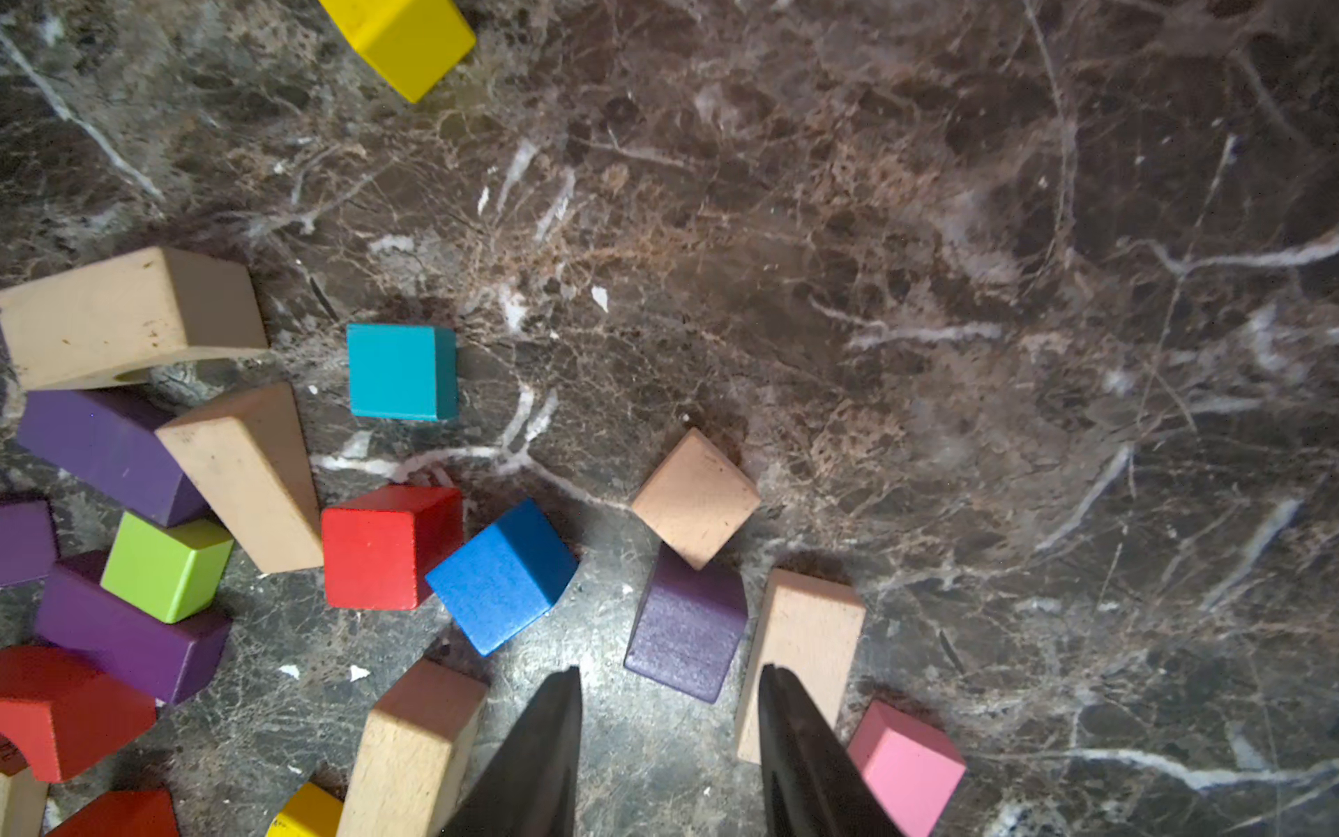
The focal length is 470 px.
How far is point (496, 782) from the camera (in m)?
0.065
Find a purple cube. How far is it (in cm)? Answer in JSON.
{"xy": [685, 626], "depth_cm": 14.0}
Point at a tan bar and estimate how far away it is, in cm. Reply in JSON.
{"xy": [801, 652], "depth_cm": 15.3}
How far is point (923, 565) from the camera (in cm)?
16.1
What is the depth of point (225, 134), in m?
0.162
